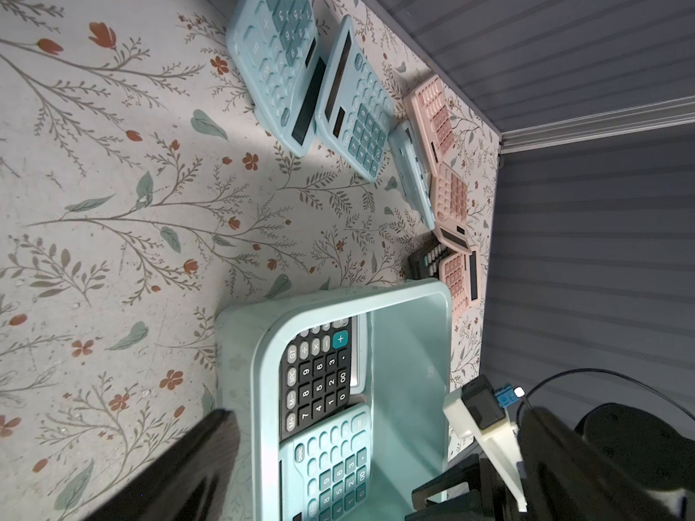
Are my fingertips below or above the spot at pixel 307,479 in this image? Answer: The fingertips appear above the spot at pixel 307,479 in the image.
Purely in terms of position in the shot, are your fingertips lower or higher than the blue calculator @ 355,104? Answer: In the shot, the fingertips appear lower than the blue calculator @ 355,104.
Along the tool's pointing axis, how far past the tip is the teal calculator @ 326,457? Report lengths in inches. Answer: The approach depth from the fingertips to the teal calculator @ 326,457 is about 5.4in.
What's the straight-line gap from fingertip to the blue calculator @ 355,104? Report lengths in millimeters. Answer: Measured at the fingertips, my distance to the blue calculator @ 355,104 is 339mm.
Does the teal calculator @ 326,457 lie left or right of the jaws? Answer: For alignment with the teal calculator @ 326,457, the direction of travel is left.
